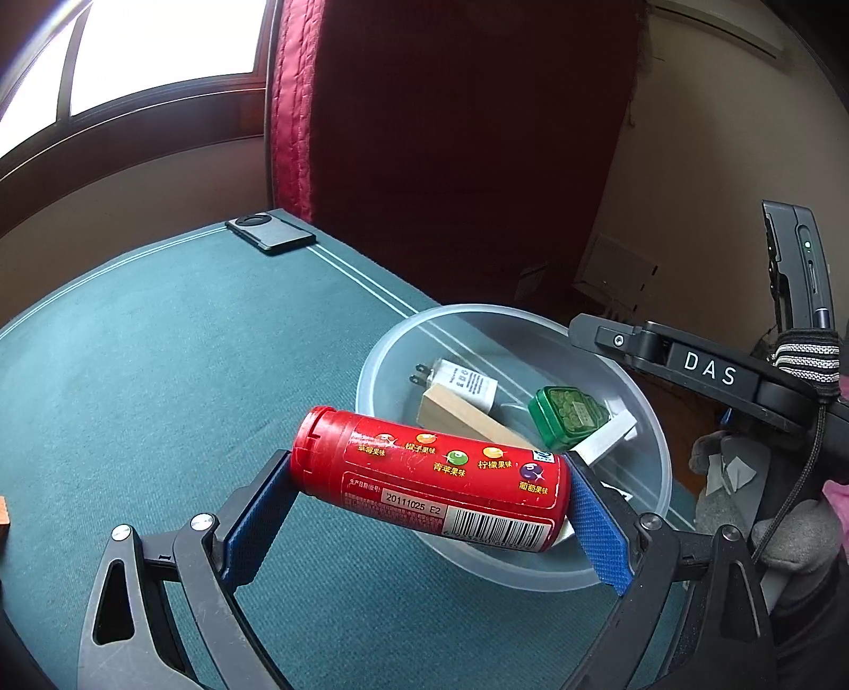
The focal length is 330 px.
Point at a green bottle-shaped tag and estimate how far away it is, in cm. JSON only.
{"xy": [568, 417], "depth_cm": 19.8}
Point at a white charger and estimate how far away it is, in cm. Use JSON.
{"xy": [467, 380], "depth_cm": 21.6}
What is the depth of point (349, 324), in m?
0.274
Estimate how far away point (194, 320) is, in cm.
23.8
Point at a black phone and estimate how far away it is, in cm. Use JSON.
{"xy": [270, 233], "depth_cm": 37.5}
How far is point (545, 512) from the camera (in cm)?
8.8
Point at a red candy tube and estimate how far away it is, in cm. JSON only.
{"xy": [430, 485], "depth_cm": 9.3}
